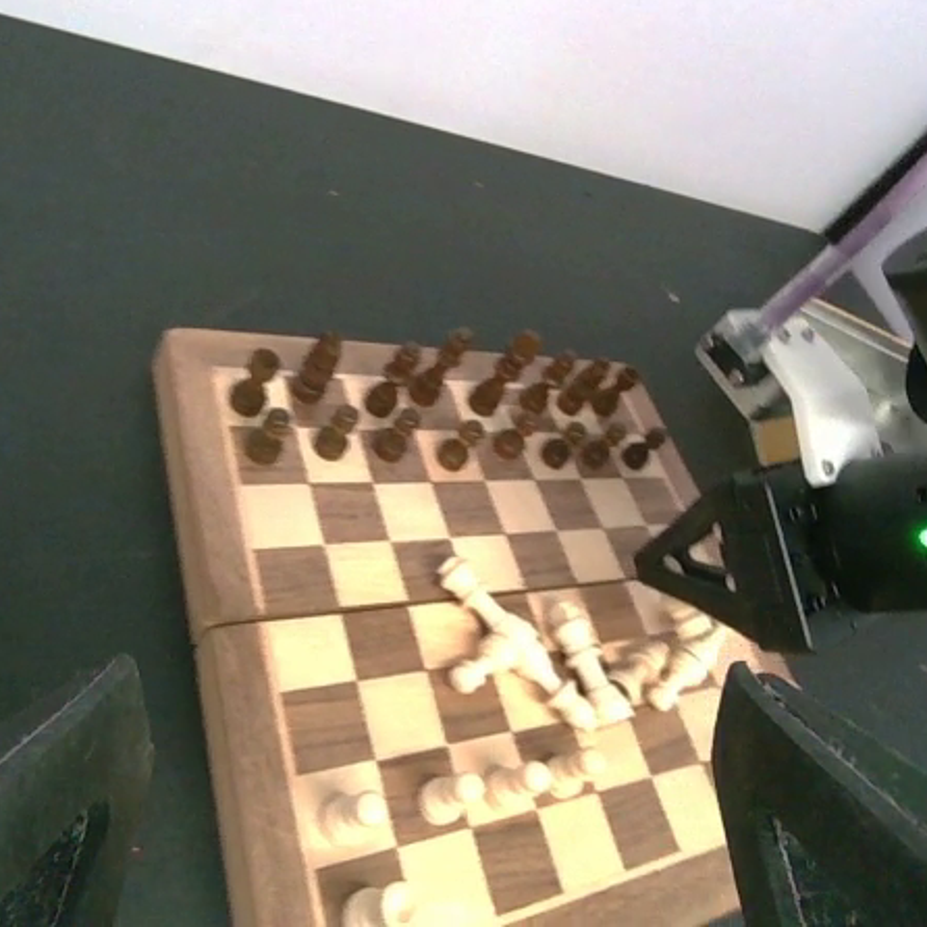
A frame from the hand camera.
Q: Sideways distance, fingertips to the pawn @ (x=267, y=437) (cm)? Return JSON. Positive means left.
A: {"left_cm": 7.2}
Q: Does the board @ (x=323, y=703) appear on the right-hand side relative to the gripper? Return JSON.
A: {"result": false}
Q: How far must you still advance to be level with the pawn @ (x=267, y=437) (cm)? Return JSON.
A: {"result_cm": 23.3}
